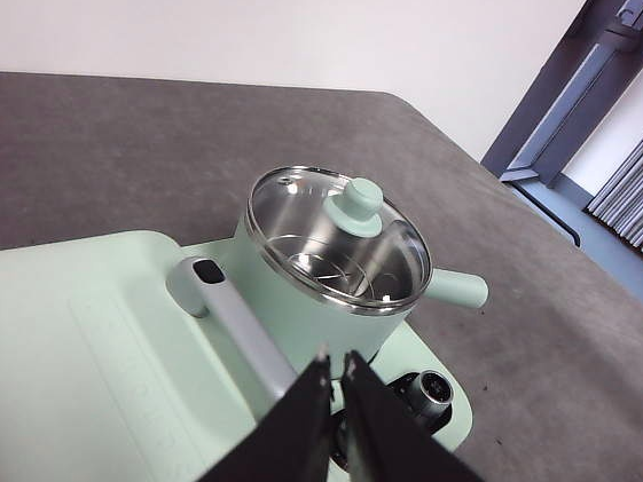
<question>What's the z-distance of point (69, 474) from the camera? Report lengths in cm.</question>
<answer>Point (69, 474) sits about 25.9 centimeters away.</answer>
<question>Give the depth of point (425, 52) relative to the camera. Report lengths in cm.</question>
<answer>It's about 113.2 centimeters away.</answer>
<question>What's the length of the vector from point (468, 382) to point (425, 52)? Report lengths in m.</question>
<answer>It's about 0.812 meters.</answer>
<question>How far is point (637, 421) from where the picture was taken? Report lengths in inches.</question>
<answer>Estimated at 24.3 inches.</answer>
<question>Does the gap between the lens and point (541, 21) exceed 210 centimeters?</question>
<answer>no</answer>
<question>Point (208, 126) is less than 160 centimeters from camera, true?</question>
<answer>yes</answer>
